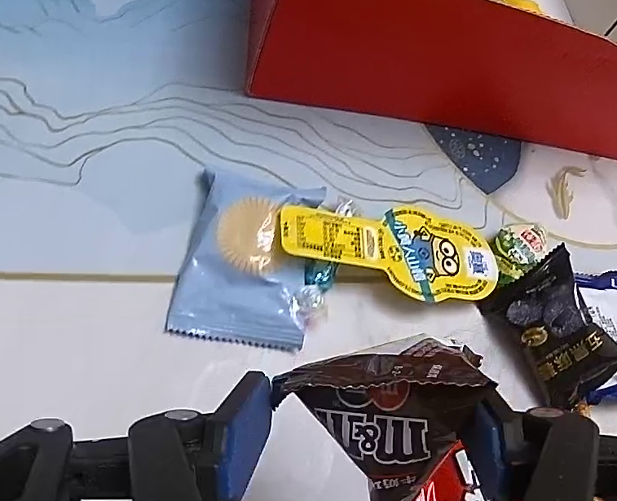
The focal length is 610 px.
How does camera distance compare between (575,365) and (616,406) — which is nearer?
(575,365)

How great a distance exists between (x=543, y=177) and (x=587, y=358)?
136 mm

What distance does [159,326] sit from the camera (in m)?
0.269

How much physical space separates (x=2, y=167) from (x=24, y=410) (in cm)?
12.2

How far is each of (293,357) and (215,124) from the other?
0.133 metres

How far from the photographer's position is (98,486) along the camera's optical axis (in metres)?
0.094

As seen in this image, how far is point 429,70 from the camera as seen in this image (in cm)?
31.6

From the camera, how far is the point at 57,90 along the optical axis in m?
0.307

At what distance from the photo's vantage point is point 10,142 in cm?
28.7

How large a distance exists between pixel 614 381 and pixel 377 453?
0.221 m

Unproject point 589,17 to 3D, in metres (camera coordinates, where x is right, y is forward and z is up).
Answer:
(0.231, 0.444, 0.195)

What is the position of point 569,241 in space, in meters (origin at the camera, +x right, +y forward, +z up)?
(0.162, 0.356, 0.005)

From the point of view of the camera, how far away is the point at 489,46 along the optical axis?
0.294m

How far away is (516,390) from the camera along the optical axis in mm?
300

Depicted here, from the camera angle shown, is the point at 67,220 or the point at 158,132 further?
the point at 158,132

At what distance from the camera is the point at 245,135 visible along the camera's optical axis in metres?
0.326

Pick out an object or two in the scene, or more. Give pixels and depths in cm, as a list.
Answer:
- table (45, 349): 24.9 cm
- pale blue biscuit packet (240, 268): 27.7 cm
- red box (477, 81): 32.3 cm

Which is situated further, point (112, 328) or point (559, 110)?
point (559, 110)
